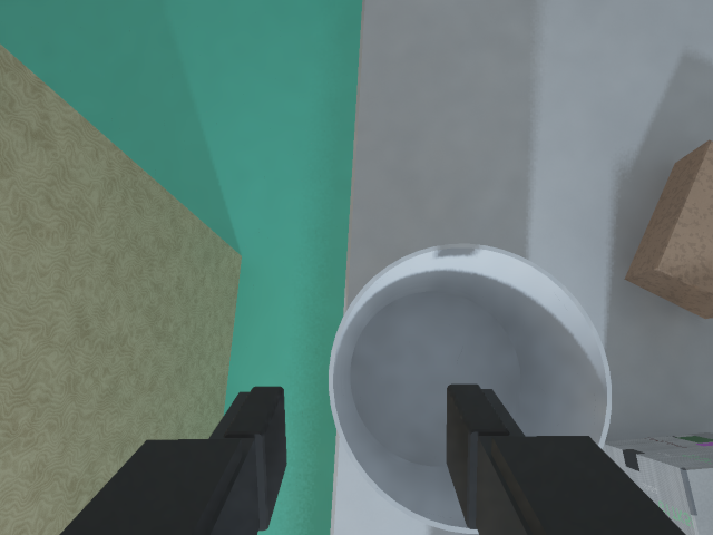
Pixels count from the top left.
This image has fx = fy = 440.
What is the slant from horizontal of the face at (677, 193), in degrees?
90 degrees.
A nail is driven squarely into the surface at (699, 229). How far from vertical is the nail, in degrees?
0 degrees.
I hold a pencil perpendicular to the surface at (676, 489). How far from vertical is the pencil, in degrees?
90 degrees.
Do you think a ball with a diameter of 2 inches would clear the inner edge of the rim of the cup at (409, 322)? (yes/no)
Yes.
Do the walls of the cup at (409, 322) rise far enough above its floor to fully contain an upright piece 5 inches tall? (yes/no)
No.
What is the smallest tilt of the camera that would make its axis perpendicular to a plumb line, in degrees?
77 degrees.
